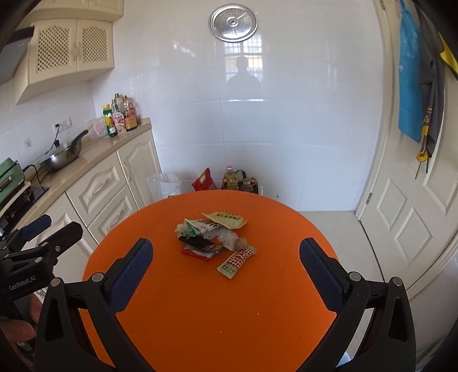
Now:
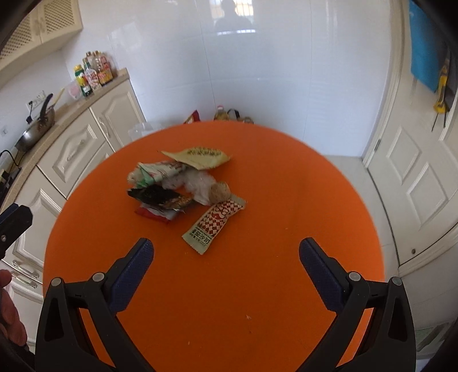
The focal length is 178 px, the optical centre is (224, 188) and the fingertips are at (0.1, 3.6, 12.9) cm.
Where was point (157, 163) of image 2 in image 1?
[196, 220]
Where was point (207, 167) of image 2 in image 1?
[234, 227]
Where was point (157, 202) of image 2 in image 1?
[201, 246]
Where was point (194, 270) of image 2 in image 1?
[225, 287]
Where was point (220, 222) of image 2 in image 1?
[241, 260]
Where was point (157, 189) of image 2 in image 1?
[199, 238]
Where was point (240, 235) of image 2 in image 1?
[253, 268]
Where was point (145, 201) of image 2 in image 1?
[191, 245]
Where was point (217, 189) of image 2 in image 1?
[240, 241]
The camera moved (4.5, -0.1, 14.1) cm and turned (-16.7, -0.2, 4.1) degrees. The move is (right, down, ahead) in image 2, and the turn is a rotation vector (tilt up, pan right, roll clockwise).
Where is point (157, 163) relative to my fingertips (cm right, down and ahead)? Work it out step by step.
Same point in image 1: (196, 220)
Lens distortion: too large to triangulate
Estimated depth ≈ 25.2 cm
Right of the camera ≈ -10.1 cm
Down from the camera ≈ -3.8 cm
Offset = (right, down, depth) − fingertips = (-10.1, -3.8, 25.2) − (0.1, 3.6, 12.9) = (-10.2, -7.4, 12.3) cm
Between the fingers? no
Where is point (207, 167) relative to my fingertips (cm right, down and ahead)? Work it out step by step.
Same point in image 1: (234, 227)
Lens distortion: small
Corrected for the turn = (234, 227) rotated by (16.7, 0.2, -4.1) degrees = (235, 174)
Shift in x = 235 − 207 = 28 px
Pixels from centre = 235 − 224 = 11 px
Depth = (focal length × move right − pixels from centre × move ahead) ÷ shift = (178 × 4.5 − 11 × 14.1) ÷ 28 = (801 − 155.1) ÷ 28 = 645.9 ÷ 28 = 23.1 cm
Right of the camera = (x − centre x) × depth ÷ focal length = (207 − 224) × 23.1 ÷ 178 = -2.2 cm
Down from the camera = (y − centre y) × depth ÷ focal length = (167 − 188) × 23.1 ÷ 178 = -2.7 cm
Offset = (right, down, depth) − fingertips = (-2.2, -2.7, 23.1) − (0.1, 3.6, 12.9) = (-2.3, -6.3, 10.2) cm
Between the fingers? no
